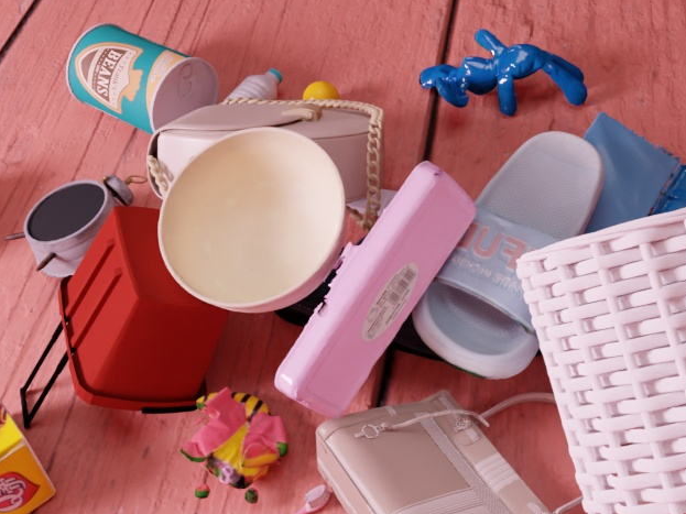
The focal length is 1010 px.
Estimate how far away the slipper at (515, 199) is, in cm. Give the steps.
Edge pixels: (584, 140), (455, 367)
Real size parallel to the image plane ~ 20.7 cm
Size in pixels = sqrt((584 - 455)**2 + (367 - 140)**2) = 261 px
Distance = focal length * real size / size in pixels = 1010 * 20.7 / 261 = 80.1 cm
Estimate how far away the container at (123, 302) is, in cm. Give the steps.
Edge pixels: (132, 205), (132, 411)
Real size parallel to the image plane ~ 17.7 cm
Size in pixels = 411 - 205 = 206 px
Distance = focal length * real size / size in pixels = 1010 * 17.7 / 206 = 86.8 cm
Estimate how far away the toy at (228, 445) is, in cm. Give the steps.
Edge pixels: (248, 393), (248, 502)
Real size parallel to the image plane ~ 8.7 cm
Size in pixels = 502 - 393 = 109 px
Distance = focal length * real size / size in pixels = 1010 * 8.7 / 109 = 80.6 cm
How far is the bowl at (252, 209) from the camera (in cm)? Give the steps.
Edge pixels: (158, 216), (346, 216)
Real size parallel to the image plane ~ 14.9 cm
Size in pixels = 346 - 158 = 188 px
Distance = focal length * real size / size in pixels = 1010 * 14.9 / 188 = 80.0 cm
